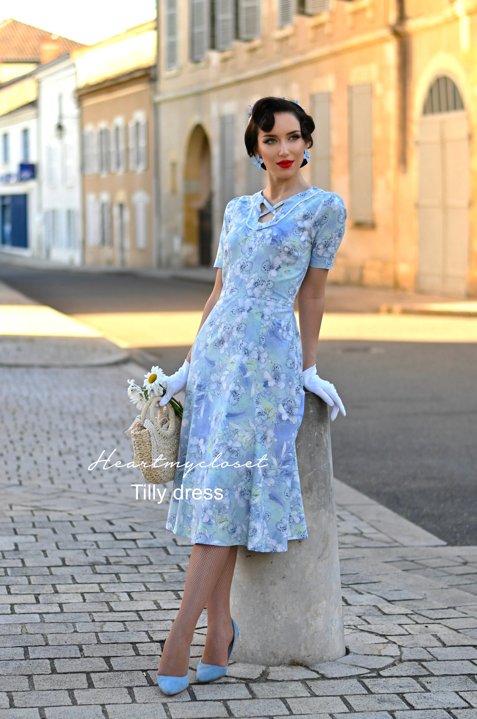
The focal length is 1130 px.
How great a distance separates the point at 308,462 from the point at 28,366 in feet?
28.1

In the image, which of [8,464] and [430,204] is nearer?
[8,464]

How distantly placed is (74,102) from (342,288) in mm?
25732

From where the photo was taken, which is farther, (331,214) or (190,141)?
(190,141)

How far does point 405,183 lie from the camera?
75.7ft

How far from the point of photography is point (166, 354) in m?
13.2

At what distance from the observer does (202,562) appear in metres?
3.38

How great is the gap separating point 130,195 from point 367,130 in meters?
17.2

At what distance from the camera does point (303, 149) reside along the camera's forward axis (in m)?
3.52

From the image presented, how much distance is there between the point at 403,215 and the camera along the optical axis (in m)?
23.2

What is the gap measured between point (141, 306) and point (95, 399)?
1141cm

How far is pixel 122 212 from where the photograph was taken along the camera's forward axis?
41125 millimetres

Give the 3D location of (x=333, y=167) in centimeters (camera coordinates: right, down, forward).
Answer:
(217, -438, 2580)

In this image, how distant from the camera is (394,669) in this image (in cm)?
353

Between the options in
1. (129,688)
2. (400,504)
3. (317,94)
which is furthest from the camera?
(317,94)

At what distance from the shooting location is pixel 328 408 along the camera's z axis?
3.59 metres

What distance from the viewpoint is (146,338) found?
1519cm

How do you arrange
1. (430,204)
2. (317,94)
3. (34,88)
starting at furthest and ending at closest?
(34,88) > (317,94) > (430,204)

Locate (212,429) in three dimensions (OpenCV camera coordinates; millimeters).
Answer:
(-79, 213, 3422)

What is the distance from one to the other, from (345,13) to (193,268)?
12.3 m

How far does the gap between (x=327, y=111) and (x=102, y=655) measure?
23.5 meters

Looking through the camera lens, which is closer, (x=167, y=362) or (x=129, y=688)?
(x=129, y=688)

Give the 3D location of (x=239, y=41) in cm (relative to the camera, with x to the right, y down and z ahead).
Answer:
(2, -871, 3103)
